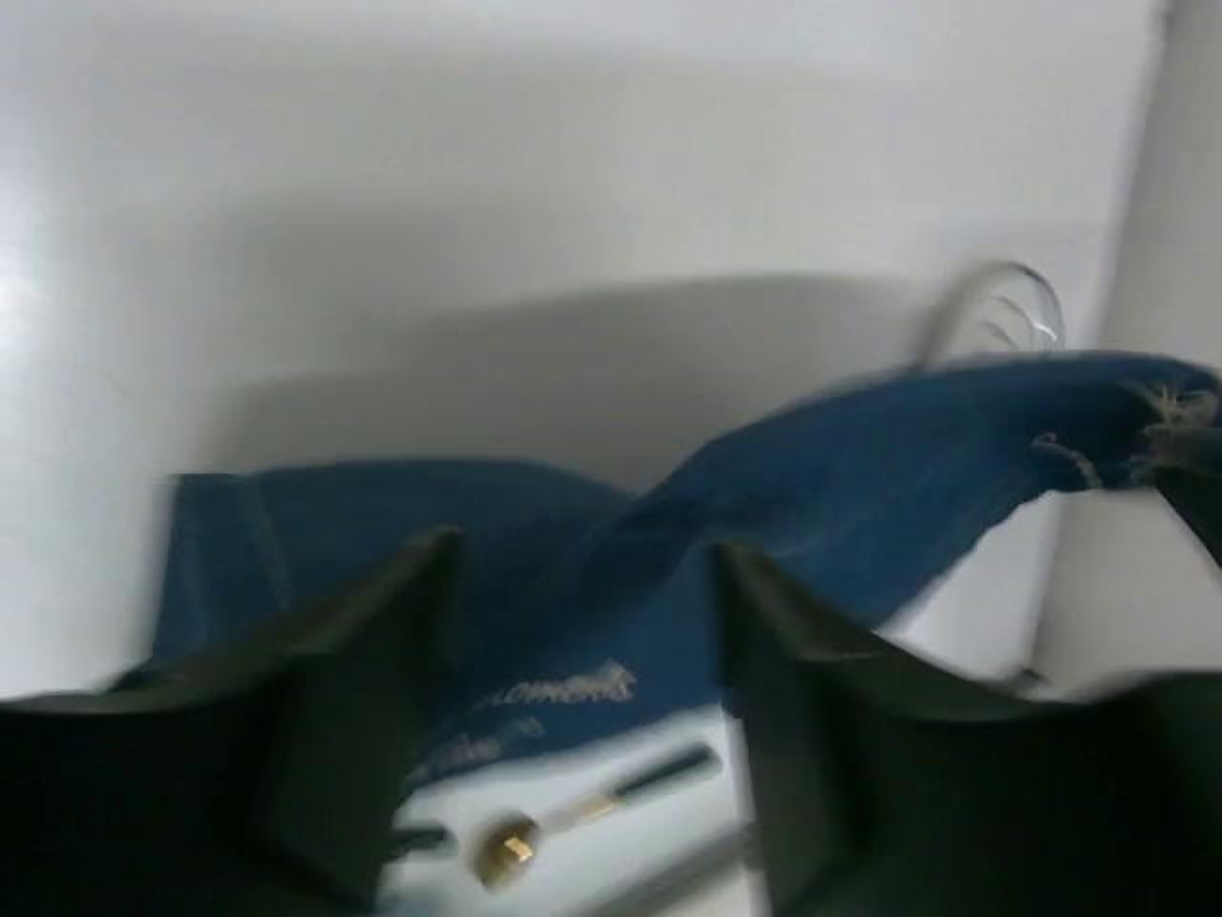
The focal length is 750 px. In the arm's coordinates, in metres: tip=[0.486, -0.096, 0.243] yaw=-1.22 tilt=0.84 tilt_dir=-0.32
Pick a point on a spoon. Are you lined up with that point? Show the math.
Spoon: at (506, 851)
Going straight down, the gripper lands at: (314, 399)
Offset right in the picture ≈ 0.088 m
Offset up in the picture ≈ -0.289 m
Picture right, in the arm's axes = (cos(yaw), sin(yaw)) = (cos(-1.22), sin(-1.22)) = (0.344, -0.939)
Picture up, in the arm's axes = (-sin(yaw), cos(yaw)) = (0.939, 0.344)
Move = offset right × picture right + offset up × picture up = 0.088 × (0.344, -0.939) + (-0.289) × (0.939, 0.344) = (-0.241, -0.182) m
Goal = tip + move = (0.486, -0.096) + (-0.241, -0.182) = (0.245, -0.278) m
Distance to move = √((-0.241)² + (-0.182)²) = 0.302 m
Lined up (within 0.02 m)? 0.302 ≥ 0.02, so no
